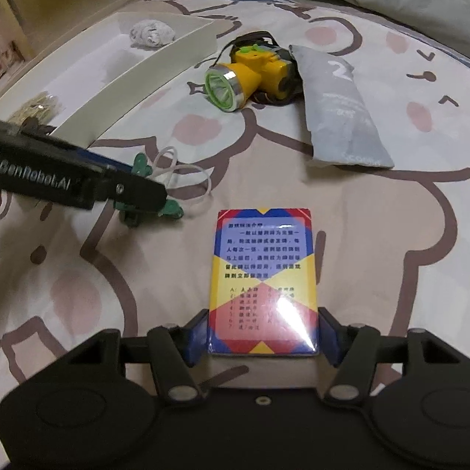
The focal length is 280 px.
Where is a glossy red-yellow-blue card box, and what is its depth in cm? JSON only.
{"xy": [264, 281], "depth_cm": 13.9}
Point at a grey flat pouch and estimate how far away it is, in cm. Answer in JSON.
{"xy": [340, 108], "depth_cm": 18.6}
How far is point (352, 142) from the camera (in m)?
0.18
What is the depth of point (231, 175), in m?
0.20
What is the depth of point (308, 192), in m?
0.19
